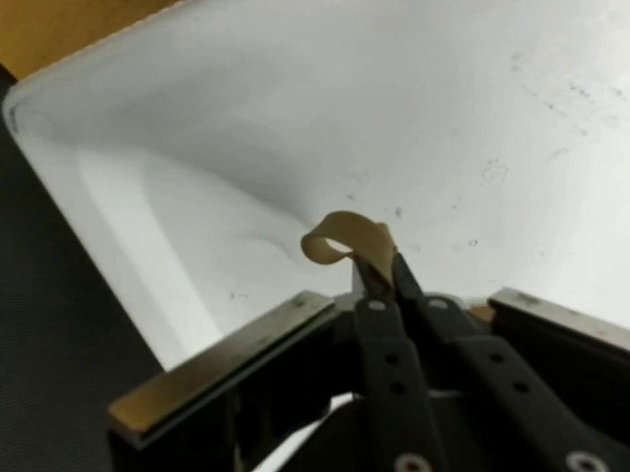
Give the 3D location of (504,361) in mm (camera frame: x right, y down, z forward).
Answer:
(38, 25, 97)

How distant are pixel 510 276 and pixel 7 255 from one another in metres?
0.345

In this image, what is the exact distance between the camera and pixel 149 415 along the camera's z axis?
8.4 centimetres

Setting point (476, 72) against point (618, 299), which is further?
point (618, 299)

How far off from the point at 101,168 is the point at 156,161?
28mm

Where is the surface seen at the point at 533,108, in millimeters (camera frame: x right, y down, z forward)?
(85, -50, 191)

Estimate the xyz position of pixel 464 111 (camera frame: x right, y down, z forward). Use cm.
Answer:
(6.0, -5.0, 19.4)

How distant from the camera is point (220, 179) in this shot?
21.9 cm

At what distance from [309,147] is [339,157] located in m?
0.014

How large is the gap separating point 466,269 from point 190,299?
141mm

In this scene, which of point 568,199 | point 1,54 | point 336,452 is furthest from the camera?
point 1,54

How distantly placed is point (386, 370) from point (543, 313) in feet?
0.169

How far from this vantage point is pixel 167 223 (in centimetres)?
23.3

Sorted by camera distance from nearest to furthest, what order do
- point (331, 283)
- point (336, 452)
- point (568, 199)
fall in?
point (336, 452)
point (568, 199)
point (331, 283)

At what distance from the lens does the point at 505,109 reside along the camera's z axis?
0.192m

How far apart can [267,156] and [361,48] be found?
0.195ft

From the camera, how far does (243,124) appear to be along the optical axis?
0.674 ft

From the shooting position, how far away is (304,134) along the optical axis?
0.205 m

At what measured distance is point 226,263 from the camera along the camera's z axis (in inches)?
9.50

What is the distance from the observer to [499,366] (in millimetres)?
95

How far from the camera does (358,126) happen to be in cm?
20.1

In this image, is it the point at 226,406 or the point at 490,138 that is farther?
the point at 490,138

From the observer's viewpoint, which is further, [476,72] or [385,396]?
[476,72]
